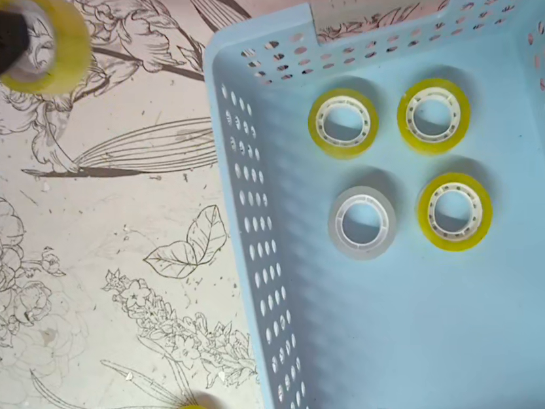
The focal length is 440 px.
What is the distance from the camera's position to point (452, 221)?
0.297 m

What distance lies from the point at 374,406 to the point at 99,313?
0.211m

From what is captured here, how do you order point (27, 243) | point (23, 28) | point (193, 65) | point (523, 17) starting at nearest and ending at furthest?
point (23, 28) → point (523, 17) → point (193, 65) → point (27, 243)

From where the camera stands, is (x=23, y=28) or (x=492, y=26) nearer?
(x=23, y=28)

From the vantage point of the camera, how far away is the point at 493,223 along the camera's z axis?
290mm

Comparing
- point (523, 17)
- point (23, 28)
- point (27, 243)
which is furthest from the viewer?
point (27, 243)

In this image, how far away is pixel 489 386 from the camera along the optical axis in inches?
11.35

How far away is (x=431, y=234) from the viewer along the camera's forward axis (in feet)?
0.931

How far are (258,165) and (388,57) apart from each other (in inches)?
4.54

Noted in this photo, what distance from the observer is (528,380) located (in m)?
0.283

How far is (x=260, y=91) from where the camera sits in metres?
0.318

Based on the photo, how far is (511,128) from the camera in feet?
0.952

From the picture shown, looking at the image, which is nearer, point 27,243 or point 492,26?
point 492,26

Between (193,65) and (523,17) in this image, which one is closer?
(523,17)

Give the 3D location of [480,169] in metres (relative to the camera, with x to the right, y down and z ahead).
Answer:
(0.147, -0.023, 0.294)

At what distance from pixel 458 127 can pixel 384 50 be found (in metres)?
0.070

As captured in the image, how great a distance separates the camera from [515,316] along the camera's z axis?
28.6 cm

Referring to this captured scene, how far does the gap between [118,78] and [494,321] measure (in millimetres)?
322

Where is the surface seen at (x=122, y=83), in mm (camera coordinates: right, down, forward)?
(-112, -87, 353)

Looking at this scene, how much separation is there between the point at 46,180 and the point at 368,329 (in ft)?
0.870

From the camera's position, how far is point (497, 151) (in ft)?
0.957

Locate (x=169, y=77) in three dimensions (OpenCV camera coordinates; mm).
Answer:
(-76, -90, 345)

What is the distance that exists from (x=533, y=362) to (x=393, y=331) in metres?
0.096
